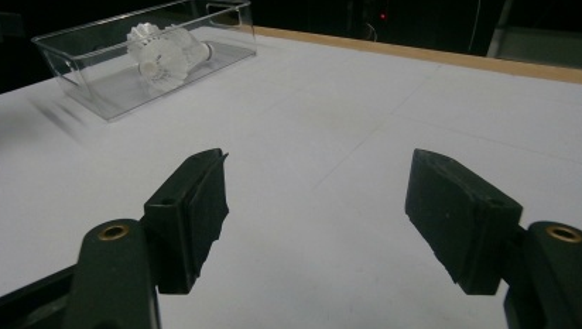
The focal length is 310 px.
farther object (the box seen at [92, 41] | the point at [500, 180]) = The box seen at [92, 41]
measured depth of the point at [47, 127] = 14.1 inches
nearer of the point at [380, 312] and the point at [557, 239] = The point at [557, 239]
the point at [99, 43] depth from viewpoint = 16.8 inches
the box seen at [92, 41] to the point at [557, 239] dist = 20.6 inches
